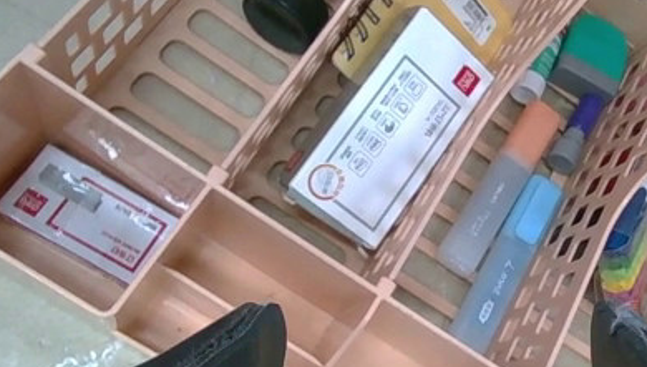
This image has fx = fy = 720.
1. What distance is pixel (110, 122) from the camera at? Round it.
12 in
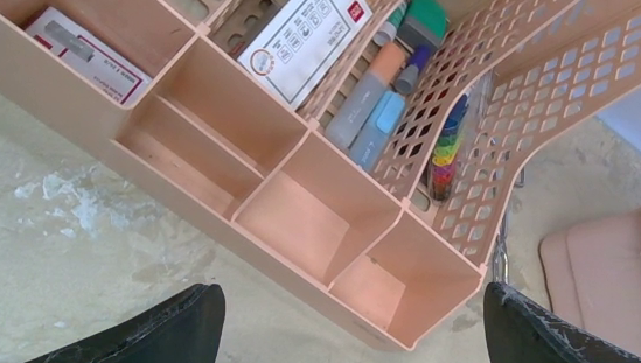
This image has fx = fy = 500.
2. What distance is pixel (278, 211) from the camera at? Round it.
14 in
